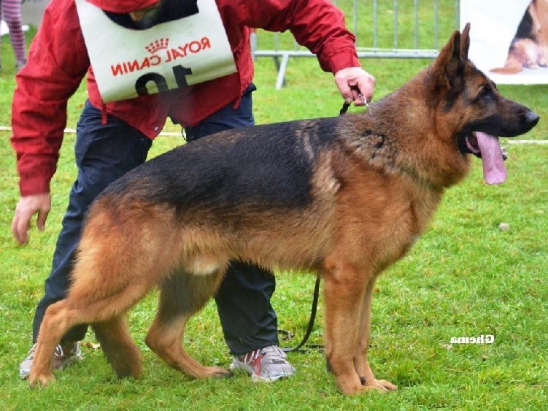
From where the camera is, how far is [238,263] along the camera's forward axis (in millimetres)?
4233

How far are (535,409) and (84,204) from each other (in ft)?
7.96

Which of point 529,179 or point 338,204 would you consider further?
point 529,179

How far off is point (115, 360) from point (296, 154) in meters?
1.40

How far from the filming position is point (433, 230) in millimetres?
6483

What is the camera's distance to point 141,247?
3.70 m

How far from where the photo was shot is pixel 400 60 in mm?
15739

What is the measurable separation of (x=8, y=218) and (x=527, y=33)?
24.2ft

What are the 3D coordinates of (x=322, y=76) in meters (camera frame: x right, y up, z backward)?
(0.87, 2.33, -14.29)

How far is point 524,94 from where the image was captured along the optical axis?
1170 cm

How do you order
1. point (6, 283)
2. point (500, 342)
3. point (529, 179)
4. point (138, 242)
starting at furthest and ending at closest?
point (529, 179) > point (6, 283) > point (500, 342) > point (138, 242)

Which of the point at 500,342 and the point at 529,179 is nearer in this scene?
the point at 500,342

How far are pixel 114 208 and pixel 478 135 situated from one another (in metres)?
1.74

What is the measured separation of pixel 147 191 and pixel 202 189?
26 centimetres

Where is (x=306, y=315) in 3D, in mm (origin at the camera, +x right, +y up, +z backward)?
(205, -703, -5056)

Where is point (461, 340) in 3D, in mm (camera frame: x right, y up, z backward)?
(1055, -759, -4462)

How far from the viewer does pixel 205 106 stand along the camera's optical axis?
13.5 feet

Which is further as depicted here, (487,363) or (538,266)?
(538,266)

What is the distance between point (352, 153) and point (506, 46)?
7.85m

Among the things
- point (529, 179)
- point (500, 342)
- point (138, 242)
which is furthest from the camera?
point (529, 179)

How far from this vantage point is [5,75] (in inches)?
529

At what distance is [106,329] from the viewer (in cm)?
394

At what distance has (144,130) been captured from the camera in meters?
4.08
